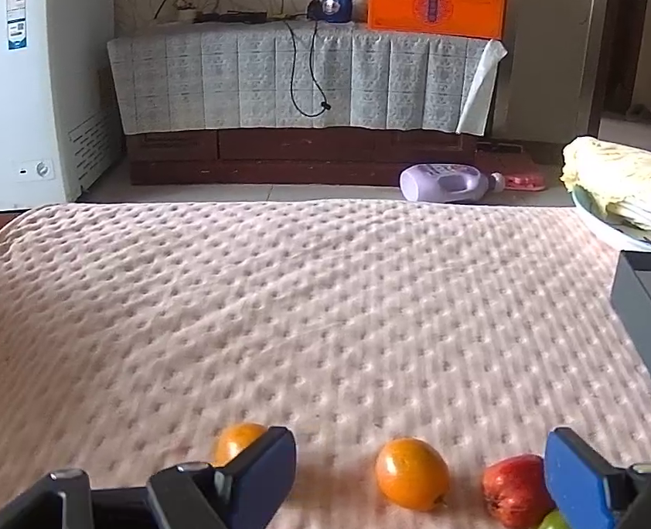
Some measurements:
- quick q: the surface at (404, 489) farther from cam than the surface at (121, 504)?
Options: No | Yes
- Yes
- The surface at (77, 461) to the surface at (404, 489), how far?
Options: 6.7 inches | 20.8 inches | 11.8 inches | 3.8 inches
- 6.7 inches
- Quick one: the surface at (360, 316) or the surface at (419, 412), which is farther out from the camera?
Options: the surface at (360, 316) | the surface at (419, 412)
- the surface at (360, 316)
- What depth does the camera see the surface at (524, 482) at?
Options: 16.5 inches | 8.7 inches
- 8.7 inches
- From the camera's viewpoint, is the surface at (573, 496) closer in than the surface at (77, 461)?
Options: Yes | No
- Yes
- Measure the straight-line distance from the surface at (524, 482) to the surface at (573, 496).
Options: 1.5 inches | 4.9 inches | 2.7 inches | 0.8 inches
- 4.9 inches
